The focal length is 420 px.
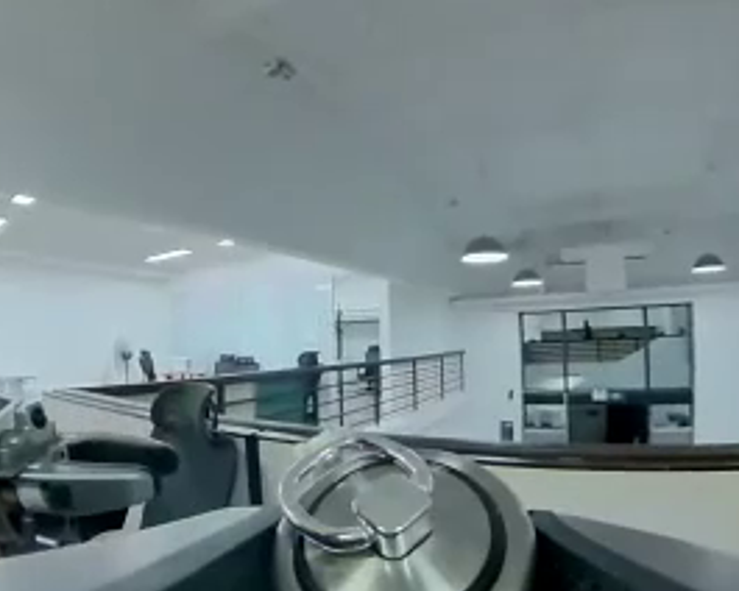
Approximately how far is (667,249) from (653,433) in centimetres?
304.3

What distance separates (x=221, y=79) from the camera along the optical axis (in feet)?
10.115

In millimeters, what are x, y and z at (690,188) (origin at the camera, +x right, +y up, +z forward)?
(4225, 1467, 4577)

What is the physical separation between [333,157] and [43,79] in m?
2.662

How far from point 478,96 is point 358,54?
47.01 inches

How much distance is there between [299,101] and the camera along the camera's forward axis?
146.67 inches

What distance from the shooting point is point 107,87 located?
242.7 centimetres

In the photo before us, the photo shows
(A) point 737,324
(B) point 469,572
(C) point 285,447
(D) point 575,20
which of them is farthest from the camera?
(A) point 737,324

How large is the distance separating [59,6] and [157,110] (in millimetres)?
962

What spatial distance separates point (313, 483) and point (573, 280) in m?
7.521

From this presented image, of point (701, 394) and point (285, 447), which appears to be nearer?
point (285, 447)

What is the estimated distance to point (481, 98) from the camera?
3.622 meters

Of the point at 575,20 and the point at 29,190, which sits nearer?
the point at 29,190

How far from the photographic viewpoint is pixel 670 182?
180.05 inches

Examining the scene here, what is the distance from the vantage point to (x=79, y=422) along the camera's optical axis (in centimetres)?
190.4

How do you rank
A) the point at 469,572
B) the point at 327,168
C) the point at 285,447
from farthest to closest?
the point at 327,168, the point at 285,447, the point at 469,572

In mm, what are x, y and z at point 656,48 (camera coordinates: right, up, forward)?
(2308, 2058, 2697)

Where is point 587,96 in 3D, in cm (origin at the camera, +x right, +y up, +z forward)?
(200.5, 189.3, 341.6)

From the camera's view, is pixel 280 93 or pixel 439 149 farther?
pixel 439 149

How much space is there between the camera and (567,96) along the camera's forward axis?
11.383 ft

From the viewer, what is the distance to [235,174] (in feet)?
11.011

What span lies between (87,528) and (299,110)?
4.004 metres

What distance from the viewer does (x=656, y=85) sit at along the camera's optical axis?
3084 mm
